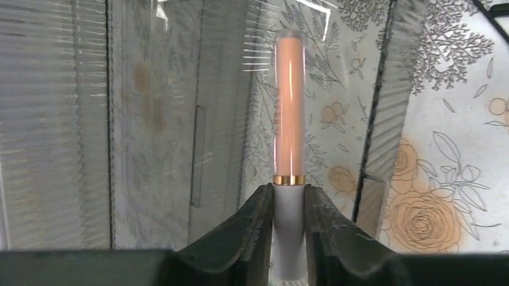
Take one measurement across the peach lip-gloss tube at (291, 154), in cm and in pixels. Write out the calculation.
Real size ≈ 1.2 cm
Opposite edges: (274, 155), (303, 154)
Size in pixels = √((303 − 274)² + (155 − 154)²) = 29 px
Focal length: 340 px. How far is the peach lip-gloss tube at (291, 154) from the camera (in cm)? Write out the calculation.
Distance = focal length × real size / size in pixels = 340 × 1.2 / 29 = 14.1 cm
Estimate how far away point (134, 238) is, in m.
0.207
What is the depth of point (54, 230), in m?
0.160
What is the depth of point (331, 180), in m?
0.234
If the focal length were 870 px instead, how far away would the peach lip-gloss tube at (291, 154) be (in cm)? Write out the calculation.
Distance = focal length × real size / size in pixels = 870 × 1.2 / 29 = 36.0 cm
